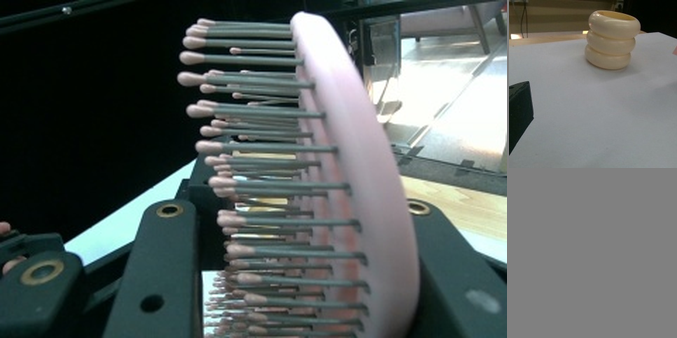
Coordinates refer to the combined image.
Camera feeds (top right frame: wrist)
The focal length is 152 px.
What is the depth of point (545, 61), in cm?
30.6
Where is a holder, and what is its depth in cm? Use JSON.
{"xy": [612, 40], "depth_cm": 27.9}
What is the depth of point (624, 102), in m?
0.234
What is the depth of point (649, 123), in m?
0.205
